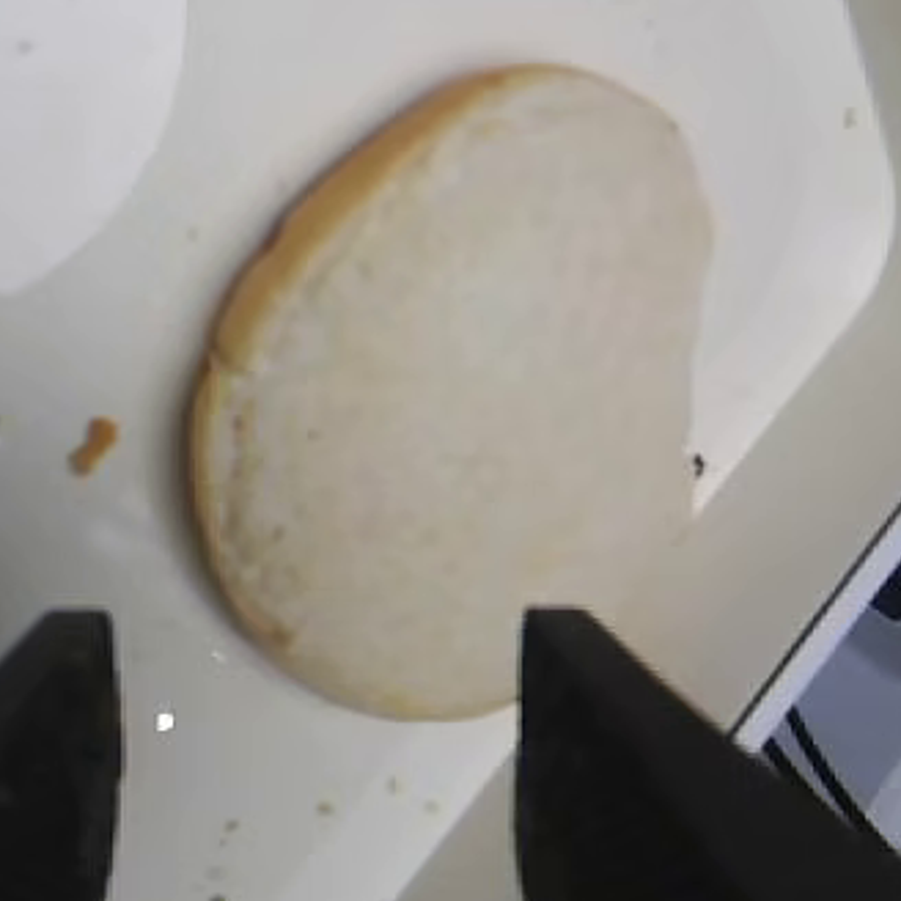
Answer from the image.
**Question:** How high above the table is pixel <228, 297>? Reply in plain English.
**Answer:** Measured up from the table, pixel <228, 297> is at 0.0 inches.

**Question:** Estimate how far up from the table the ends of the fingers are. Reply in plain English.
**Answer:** The fingertips are 1.9 inches off the table.

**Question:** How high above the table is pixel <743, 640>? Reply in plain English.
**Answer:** Pixel <743, 640> is 0.7 inches above the table.

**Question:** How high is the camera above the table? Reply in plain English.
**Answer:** The camera is 5.1 inches above the table.

